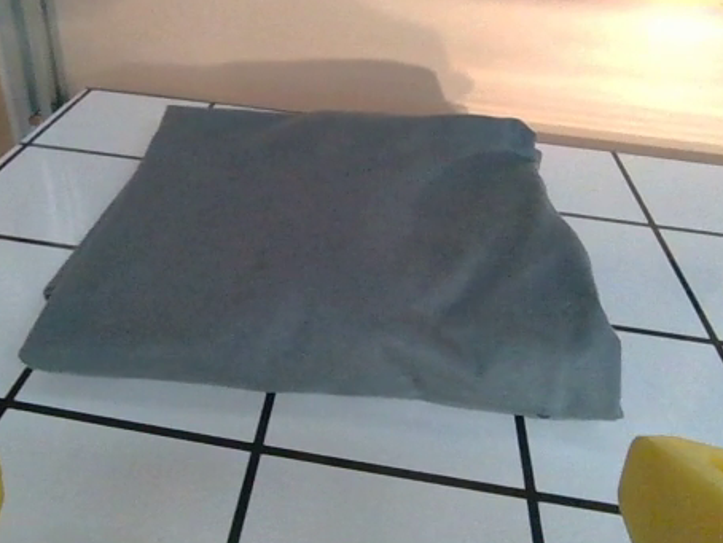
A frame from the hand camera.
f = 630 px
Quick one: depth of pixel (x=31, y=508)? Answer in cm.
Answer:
It's 20.2 centimetres away.
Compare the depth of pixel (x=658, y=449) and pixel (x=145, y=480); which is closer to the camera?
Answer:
The closer one is pixel (x=658, y=449).
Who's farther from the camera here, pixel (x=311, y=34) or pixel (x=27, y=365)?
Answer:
Looks like pixel (x=311, y=34).
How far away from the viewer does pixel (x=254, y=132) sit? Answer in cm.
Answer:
37.3 centimetres.
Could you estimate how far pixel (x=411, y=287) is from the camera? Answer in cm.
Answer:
Its depth is about 27.3 centimetres.
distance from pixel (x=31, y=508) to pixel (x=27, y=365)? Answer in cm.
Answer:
Roughly 5.8 centimetres.
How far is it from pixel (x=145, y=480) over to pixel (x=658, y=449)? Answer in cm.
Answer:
Looks like 17.7 centimetres.
